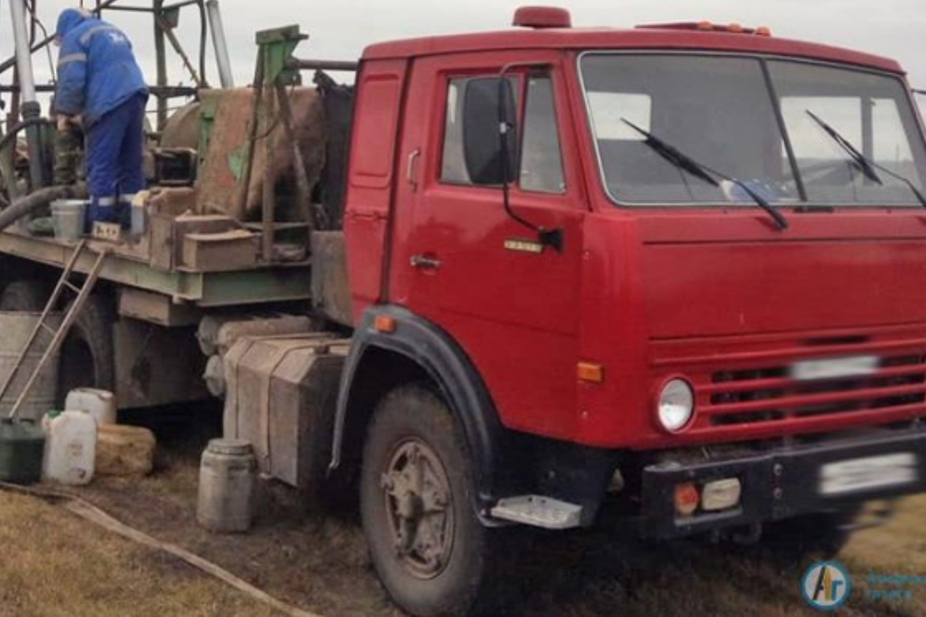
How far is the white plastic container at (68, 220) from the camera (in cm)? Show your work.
Opposite edges: (69, 198), (69, 243)
Actual size ≈ 27.8 cm
Size in the image = 243 - 198 = 45 px
Focal length ≈ 1380 px
Distance from the camera = focal length × actual size / size in the image = 1380 × 27.8 / 45 = 852.5 cm
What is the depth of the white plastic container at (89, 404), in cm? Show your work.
Opposite edges: (63, 406), (116, 406)
Actual size ≈ 31.5 cm
Size in the image = 116 - 63 = 53 px
Distance from the camera = focal length × actual size / size in the image = 1380 × 31.5 / 53 = 820.2 cm
